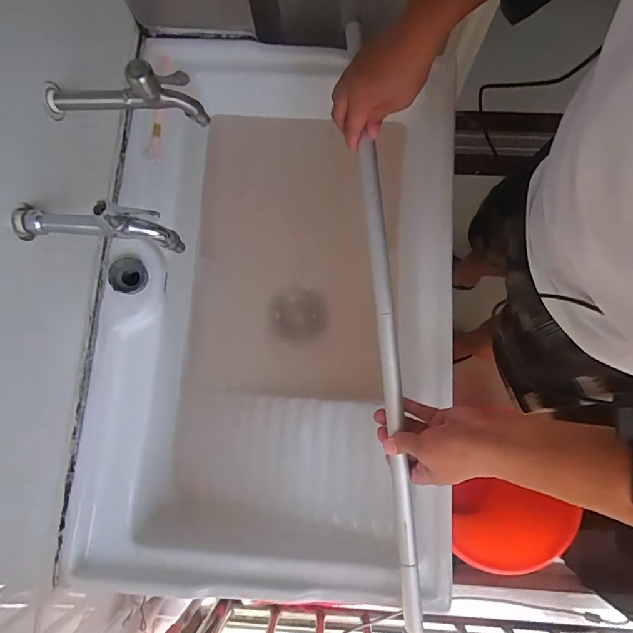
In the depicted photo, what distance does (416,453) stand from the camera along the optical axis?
0.442 meters

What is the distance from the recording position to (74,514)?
0.545m

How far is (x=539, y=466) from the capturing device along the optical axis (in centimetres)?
37.9

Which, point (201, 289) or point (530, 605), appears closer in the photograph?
point (201, 289)

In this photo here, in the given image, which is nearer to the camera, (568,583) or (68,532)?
(68,532)

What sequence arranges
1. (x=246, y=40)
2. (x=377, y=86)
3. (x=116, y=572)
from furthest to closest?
(x=246, y=40) > (x=116, y=572) > (x=377, y=86)

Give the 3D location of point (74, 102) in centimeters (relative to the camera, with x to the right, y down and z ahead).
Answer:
(-28.1, -24.8, 48.4)

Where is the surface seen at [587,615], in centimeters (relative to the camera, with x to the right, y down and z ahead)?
(69.5, 76.5, 107.0)

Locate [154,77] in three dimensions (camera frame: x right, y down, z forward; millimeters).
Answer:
(-172, -253, 442)

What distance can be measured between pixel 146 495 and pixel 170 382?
159mm

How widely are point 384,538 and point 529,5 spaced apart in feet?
2.057

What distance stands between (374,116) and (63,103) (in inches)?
14.34

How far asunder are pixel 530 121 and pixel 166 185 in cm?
132.5

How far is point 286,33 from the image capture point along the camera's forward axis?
3.373 feet

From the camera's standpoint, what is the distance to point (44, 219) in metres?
0.446

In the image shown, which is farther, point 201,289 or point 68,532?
point 201,289

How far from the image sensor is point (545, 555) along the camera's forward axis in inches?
37.39

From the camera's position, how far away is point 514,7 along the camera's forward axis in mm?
379

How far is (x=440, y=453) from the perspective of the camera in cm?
42.4

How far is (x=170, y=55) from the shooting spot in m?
0.709

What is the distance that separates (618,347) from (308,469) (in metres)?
0.433

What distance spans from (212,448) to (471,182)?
131.6 cm

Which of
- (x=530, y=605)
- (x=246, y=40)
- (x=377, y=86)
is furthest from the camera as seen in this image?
(x=530, y=605)
